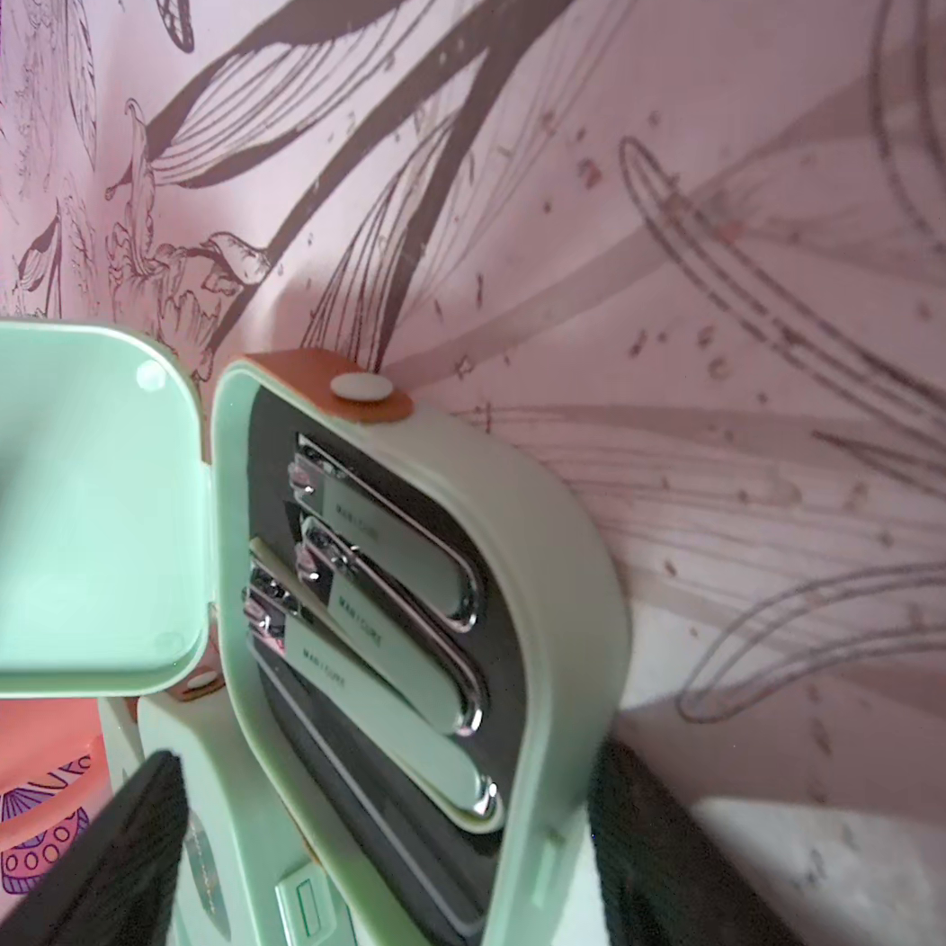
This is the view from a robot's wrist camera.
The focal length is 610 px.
Q1. Is the small clipper @ (334,495) further left than the gripper is? (Y/N)
A1. Y

Q2. Teleop check — nudging the hand 8cm forward, would it still be short of the small clipper @ (334,495)? (Y/N)
A2. N

